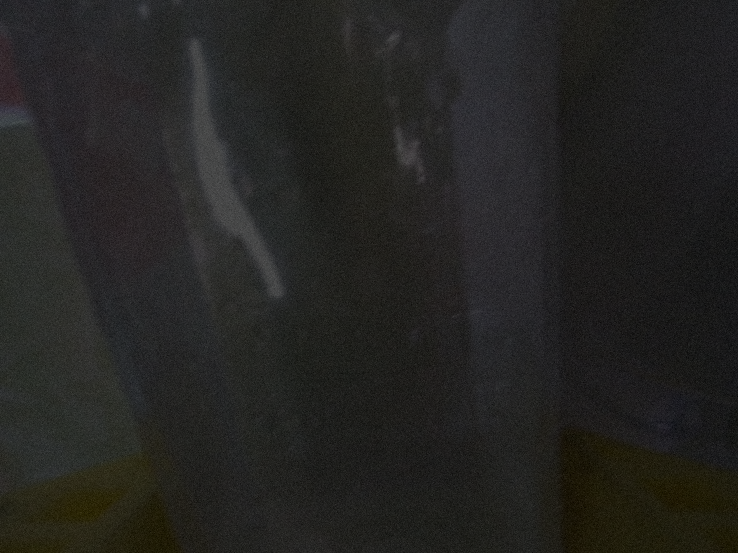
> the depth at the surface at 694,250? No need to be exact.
Approximately 11 centimetres
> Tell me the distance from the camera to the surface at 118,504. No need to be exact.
Approximately 6 centimetres
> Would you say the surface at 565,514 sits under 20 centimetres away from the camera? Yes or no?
Yes
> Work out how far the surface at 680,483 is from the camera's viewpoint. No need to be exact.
Approximately 7 centimetres
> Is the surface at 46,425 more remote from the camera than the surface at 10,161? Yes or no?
Yes
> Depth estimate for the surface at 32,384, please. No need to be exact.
Approximately 12 centimetres
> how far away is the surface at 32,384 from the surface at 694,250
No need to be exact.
Approximately 17 centimetres
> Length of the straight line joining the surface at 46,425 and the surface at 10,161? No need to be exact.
Approximately 7 centimetres
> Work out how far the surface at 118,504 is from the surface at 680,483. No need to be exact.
Approximately 9 centimetres
